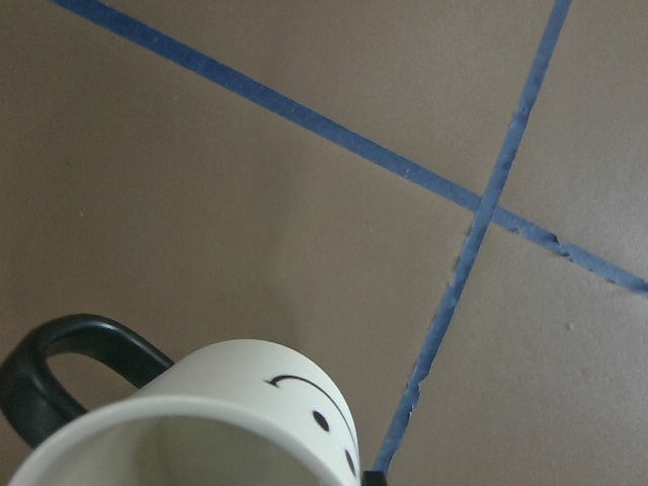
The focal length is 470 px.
- how far past pixel (22,164) is pixel (507,420), depth-wise
- Around 0.046m
- how far past pixel (257,203) is pixel (627,318), depth-wise
- Around 0.039m
- What's the distance to pixel (338,84) from the camera position?
- Around 0.238m
- depth of pixel (334,116)
- Around 0.238m
- Tell me how far it is between pixel (507,420) and pixel (417,152).
- Around 0.155m
- How much distance separates the camera from pixel (417,152)?
- Around 0.246m
